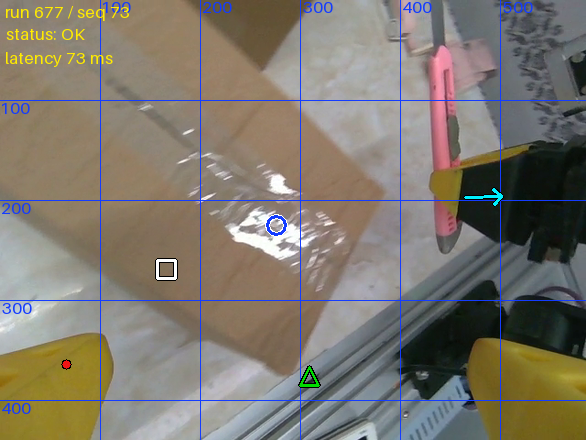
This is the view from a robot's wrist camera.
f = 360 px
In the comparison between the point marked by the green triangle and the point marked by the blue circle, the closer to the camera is the point marked by the blue circle.
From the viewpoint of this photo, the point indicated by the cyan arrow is 230 mm away.
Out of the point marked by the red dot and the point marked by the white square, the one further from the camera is the point marked by the white square.
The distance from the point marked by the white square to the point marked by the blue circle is 63 mm.
